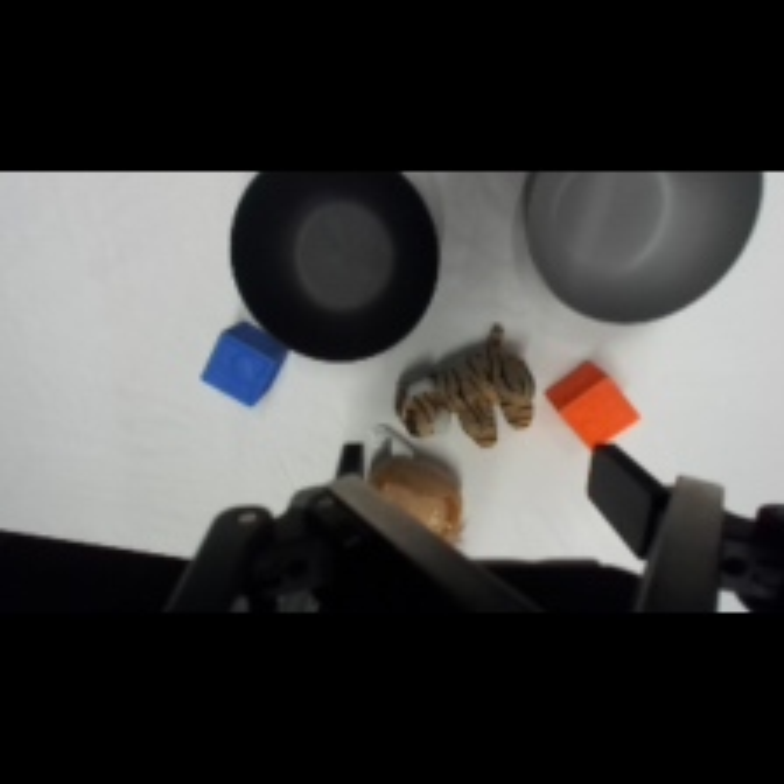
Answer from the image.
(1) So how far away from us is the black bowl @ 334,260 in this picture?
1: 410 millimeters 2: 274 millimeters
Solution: 1: 410 millimeters
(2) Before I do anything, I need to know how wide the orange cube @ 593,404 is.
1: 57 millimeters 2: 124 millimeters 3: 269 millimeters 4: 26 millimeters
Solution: 1: 57 millimeters
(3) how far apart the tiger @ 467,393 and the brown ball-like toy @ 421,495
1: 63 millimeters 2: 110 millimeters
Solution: 2: 110 millimeters
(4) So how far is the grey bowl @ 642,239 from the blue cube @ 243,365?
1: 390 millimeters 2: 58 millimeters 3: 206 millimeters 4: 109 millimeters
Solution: 1: 390 millimeters
